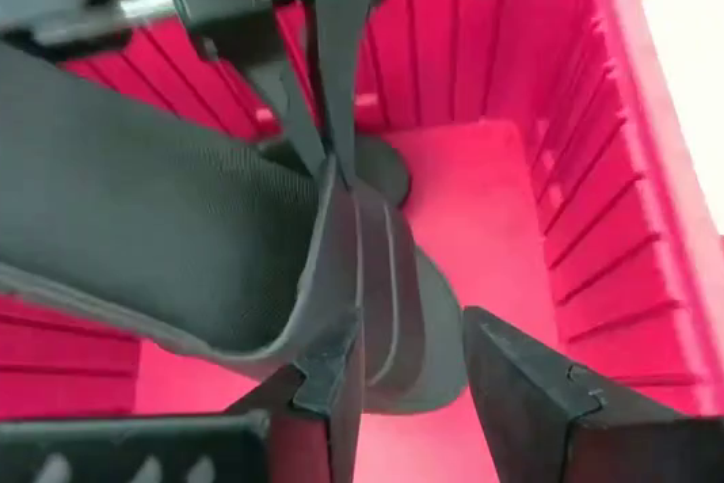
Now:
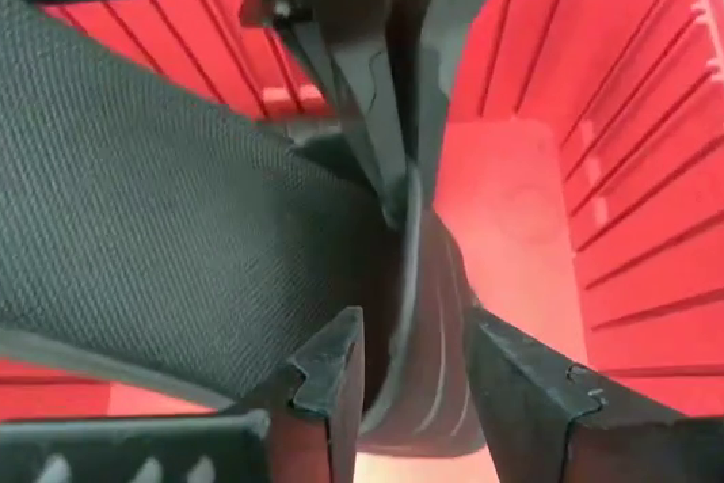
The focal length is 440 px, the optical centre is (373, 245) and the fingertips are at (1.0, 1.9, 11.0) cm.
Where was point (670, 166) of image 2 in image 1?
[593, 153]
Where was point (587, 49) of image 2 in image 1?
[529, 56]
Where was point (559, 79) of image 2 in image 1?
[512, 83]
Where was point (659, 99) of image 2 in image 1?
[583, 97]
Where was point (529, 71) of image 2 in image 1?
[487, 77]
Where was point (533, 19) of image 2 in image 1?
[479, 34]
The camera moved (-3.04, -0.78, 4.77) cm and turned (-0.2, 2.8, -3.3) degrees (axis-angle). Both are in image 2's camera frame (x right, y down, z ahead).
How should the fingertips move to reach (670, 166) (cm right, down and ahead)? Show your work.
Same point in image 1: (593, 153)
Lens distortion: small
Without the rotation = (593, 153) rotated by (0.2, -2.8, 3.3) degrees = (572, 165)
Disparity in x = 572 − 670 = -98 px
Pixels from centre = 572 − 373 = 199 px
Depth = (focal length × move right − pixels from centre × move ahead) / disparity = (440 × (-3.04) − 199 × 4.77) / (-98) = (-1337.6 − 949.23) / (-98) = -2286.83 / (-98) = 23.3 cm
Right of the camera ≈ 15.9 cm
Down from the camera ≈ -4.3 cm
Offset = (right, down, depth) − fingertips = (15.9, -4.3, 23.3) − (1.0, 1.9, 11.0) = (14.9, -6.2, 12.3) cm
If I closed now, would that point be between the fingertips? no
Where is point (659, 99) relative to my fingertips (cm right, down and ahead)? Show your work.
Same point in image 1: (583, 97)
Lens distortion: small
Without the rotation = (583, 97) rotated by (0.2, -2.8, 3.3) degrees = (565, 110)
Disparity in x = 565 − 659 = -94 px
Pixels from centre = 565 − 373 = 192 px
Depth = (focal length × move right − pixels from centre × move ahead) / disparity = (440 × (-3.04) − 192 × 4.77) / (-94) = (-1337.6 − 915.84) / (-94) = -2253.44 / (-94) = 24.0 cm
Right of the camera ≈ 15.8 cm
Down from the camera ≈ -8.0 cm
Offset = (right, down, depth) − fingertips = (15.8, -8.0, 24.0) − (1.0, 1.9, 11.0) = (14.8, -9.9, 13.0) cm
If I closed now, would that point be between the fingertips? no
